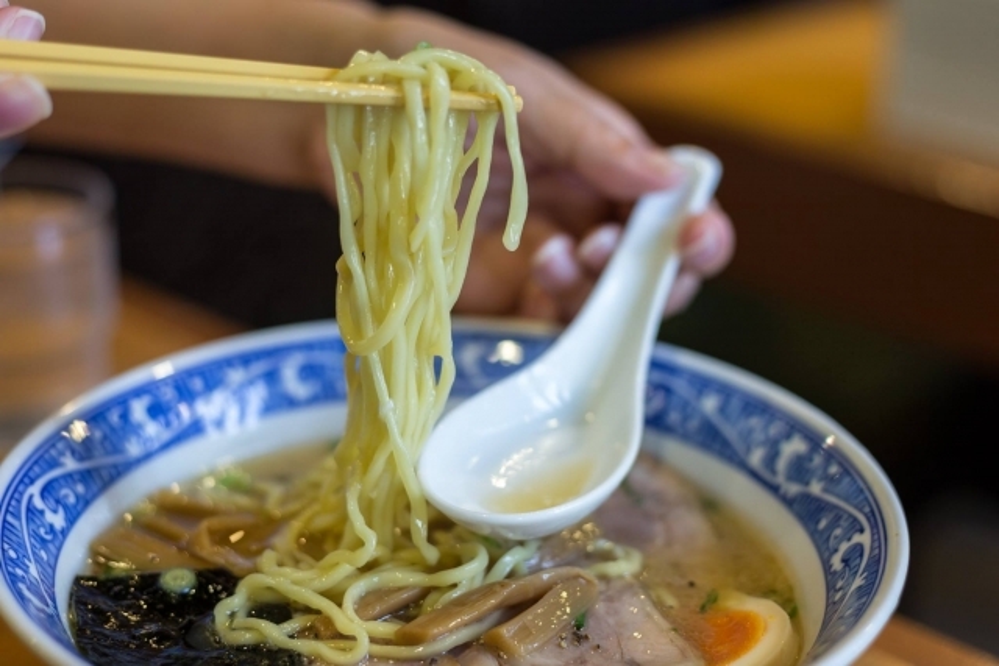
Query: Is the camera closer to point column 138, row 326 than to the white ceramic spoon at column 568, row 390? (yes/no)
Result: No.
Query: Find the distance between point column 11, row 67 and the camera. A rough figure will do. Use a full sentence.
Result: The camera's distance to point column 11, row 67 comes out to 307 mm.
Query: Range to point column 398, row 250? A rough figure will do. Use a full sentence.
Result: In camera coordinates, point column 398, row 250 has a depth of 361 mm.
